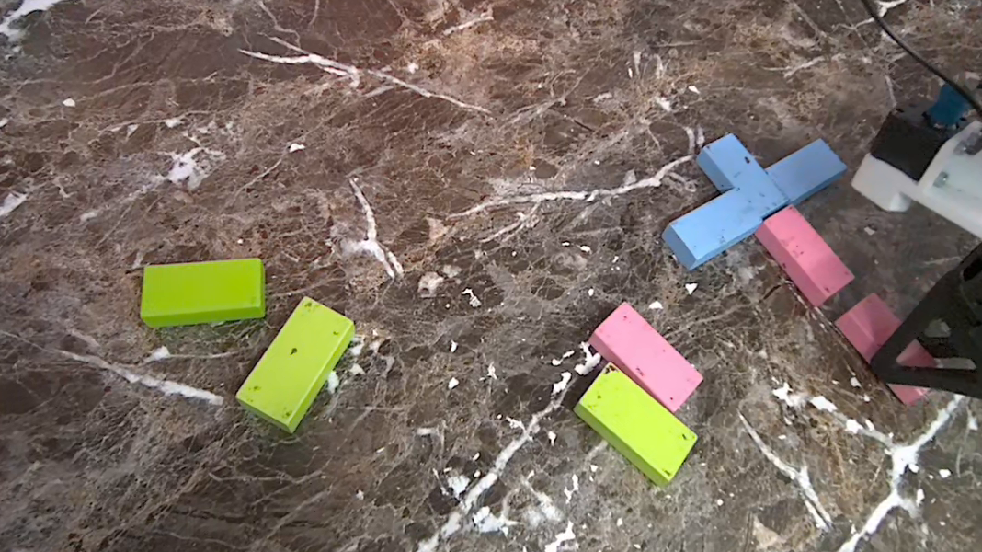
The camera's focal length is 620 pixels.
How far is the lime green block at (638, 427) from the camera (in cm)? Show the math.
Actual span ~ 6.0 cm
Edge pixels: (591, 386), (682, 464)
Span in the image = sqrt((682 - 591)**2 + (464 - 386)**2) = 120 px
Distance = focal length * actual span / span in the image = 620 * 6.0 / 120 = 31.0 cm
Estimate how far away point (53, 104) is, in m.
0.375
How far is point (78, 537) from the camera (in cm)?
28.0
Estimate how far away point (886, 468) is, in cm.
35.8
